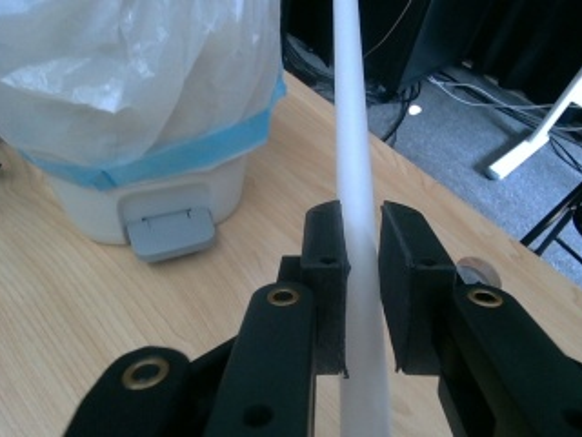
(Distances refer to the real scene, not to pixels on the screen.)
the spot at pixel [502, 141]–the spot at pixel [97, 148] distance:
69.3 inches
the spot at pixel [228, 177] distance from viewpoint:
13.5 inches
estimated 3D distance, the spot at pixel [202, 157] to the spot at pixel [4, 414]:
8.3 inches
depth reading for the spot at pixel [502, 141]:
64.8 inches
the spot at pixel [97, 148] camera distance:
10.2 inches
